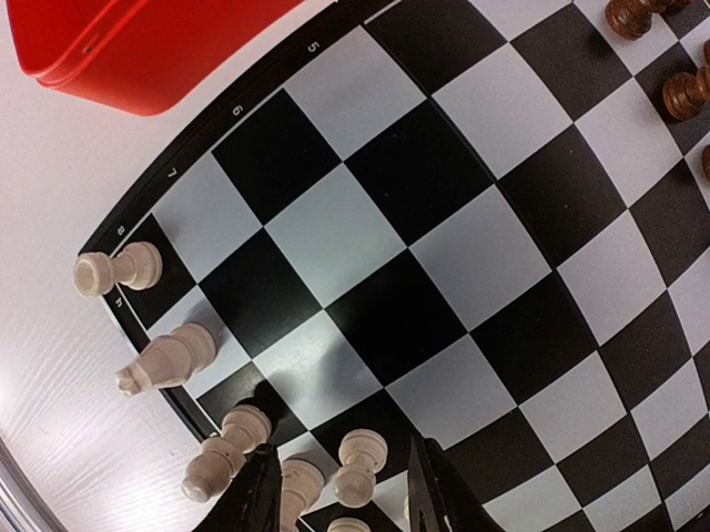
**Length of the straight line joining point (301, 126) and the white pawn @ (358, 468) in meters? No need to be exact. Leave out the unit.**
0.11

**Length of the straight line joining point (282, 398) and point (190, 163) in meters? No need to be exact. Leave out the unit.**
0.09

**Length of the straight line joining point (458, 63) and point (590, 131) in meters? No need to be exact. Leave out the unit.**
0.05

